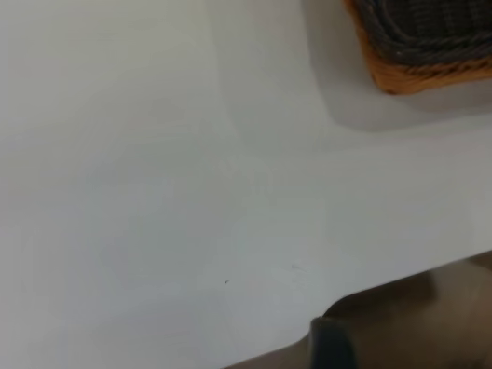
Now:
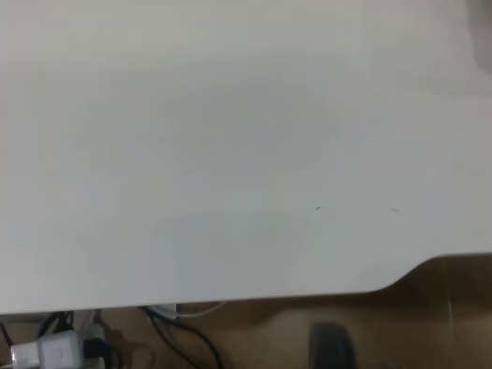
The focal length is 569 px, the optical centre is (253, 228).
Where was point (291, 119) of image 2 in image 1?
[181, 208]
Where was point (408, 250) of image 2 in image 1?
[313, 299]
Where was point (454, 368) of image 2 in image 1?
[412, 362]
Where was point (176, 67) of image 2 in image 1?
[63, 185]
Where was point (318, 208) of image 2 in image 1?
[224, 282]
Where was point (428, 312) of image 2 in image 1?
[375, 316]
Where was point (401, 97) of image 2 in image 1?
[273, 165]
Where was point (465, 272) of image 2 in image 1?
hidden
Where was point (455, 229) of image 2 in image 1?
[348, 271]
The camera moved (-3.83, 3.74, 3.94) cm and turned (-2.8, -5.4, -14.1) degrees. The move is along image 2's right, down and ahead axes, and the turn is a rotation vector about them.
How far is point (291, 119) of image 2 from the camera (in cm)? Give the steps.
Same point in image 1: (181, 208)
Lens distortion: small
Without the rotation = (181, 208) rotated by (2.8, 5.4, 14.1) degrees = (245, 170)
Parallax in y = 170 − 119 = 51 px
Pixels from centre = 170 − 228 = -58 px
Depth = (focal length × move down − pixels from centre × move ahead) / parallax = (569 × 3.74 − (-58) × 3.94) / 51 = (2128.06 − (-228.52)) / 51 = 2356.58 / 51 = 46.2 cm
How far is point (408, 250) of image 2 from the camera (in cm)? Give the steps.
Same point in image 1: (313, 299)
Lens distortion: small
Without the rotation = (313, 299) rotated by (2.8, 5.4, 14.1) degrees = (351, 291)
Parallax in x = 351 − 408 = -57 px
Pixels from centre = 351 − 253 = 98 px
Depth = (focal length × move right − pixels from centre × move ahead) / parallax = (569 × (-3.83) − 98 × 3.94) / (-57) = (-2179.27 − 386.12) / (-57) = -2565.39 / (-57) = 45.0 cm
